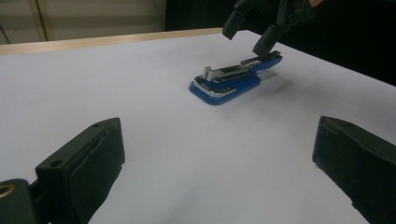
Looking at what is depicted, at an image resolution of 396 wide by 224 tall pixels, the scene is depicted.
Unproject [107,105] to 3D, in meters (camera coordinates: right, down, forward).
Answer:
(-0.109, -0.007, 0.241)

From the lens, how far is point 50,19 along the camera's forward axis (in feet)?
3.937

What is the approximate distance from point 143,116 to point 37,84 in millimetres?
142

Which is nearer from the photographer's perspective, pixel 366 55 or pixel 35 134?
pixel 35 134

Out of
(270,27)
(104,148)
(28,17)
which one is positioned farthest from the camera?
(28,17)

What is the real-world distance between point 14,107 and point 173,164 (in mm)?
182

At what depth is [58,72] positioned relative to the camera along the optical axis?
277 millimetres

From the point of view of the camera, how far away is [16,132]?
0.188m

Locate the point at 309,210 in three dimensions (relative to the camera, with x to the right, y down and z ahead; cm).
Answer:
(9.8, 8.6, 17.6)

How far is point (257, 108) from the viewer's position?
29.3 centimetres

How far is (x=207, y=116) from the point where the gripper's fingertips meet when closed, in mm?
146

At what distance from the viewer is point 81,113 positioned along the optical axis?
22.4cm

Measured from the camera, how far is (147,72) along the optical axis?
0.323 meters

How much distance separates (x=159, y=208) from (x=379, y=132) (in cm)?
33.9

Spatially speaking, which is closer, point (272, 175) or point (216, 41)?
point (272, 175)

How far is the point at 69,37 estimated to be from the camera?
4.289ft

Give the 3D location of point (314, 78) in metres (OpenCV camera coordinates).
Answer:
(0.247, -0.071, 0.429)

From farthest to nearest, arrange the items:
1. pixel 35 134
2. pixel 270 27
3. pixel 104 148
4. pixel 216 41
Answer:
1. pixel 216 41
2. pixel 270 27
3. pixel 35 134
4. pixel 104 148

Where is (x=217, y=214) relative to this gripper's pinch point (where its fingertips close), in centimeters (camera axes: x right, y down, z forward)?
(0.5, 7.3, 4.6)

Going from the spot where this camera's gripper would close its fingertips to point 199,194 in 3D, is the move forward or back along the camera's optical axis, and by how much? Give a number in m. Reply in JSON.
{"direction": "forward", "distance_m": 0.057}

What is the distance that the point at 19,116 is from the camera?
20.3cm

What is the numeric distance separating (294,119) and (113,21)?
4.939 ft

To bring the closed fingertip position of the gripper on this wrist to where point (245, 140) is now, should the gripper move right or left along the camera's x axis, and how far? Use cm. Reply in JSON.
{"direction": "right", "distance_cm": 4.6}

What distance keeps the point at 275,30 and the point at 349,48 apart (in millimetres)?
627

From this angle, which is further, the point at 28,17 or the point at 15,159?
the point at 28,17

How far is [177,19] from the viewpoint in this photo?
141.8cm
